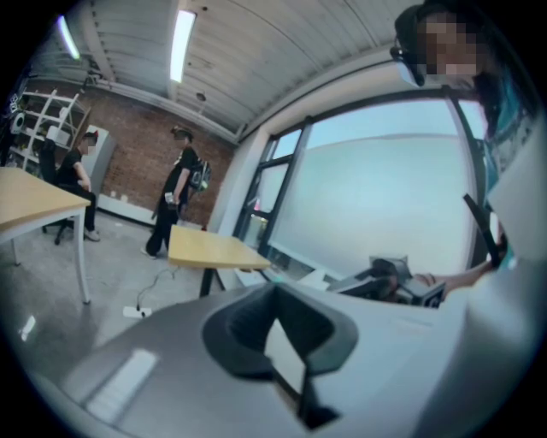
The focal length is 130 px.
<question>Determine whether point [277, 106] is located at a distance greater than 10 ft from the camera. (Y/N)</question>
<answer>N</answer>
<question>How far is point [293, 181] from me, looking through this camera? Give it in feet. Number only.</question>
<answer>4.8</answer>
<question>How far would I have to move to get from point [293, 181] to point [380, 153] in a straight line? Give it in feet. Number only.</question>
<answer>3.0</answer>
<question>What depth does the camera see point [247, 120] at? Give it in feet. Number only.</question>
<answer>7.9</answer>
<question>How far does the camera sit from point [370, 250]? Give it in feet. Number only.</question>
<answer>2.4</answer>
<question>Tell me the distance from the camera to point [353, 207]. Give it in feet. Number only.</question>
<answer>3.0</answer>
<question>What's farther from the viewpoint: point [308, 191] or point [380, 153]?</question>
<answer>point [308, 191]</answer>
